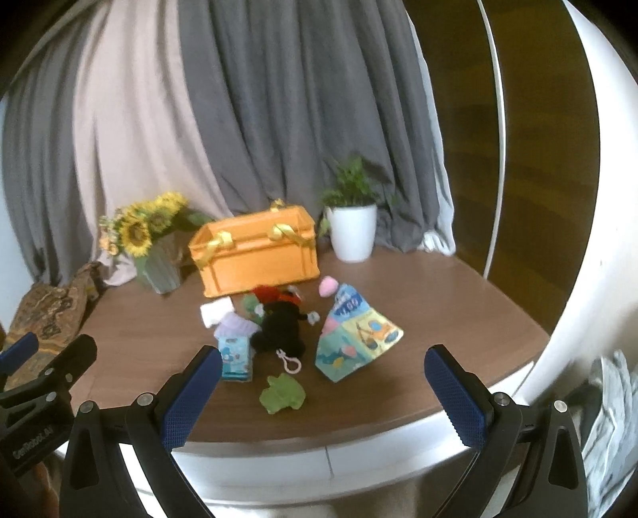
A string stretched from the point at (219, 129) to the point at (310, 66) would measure 31.6 cm.
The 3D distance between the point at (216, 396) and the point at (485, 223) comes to 67.1 cm.
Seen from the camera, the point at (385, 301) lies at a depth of 50.3 cm.
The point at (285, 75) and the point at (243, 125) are 18.8 cm apart.
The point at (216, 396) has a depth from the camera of 31.9 cm.
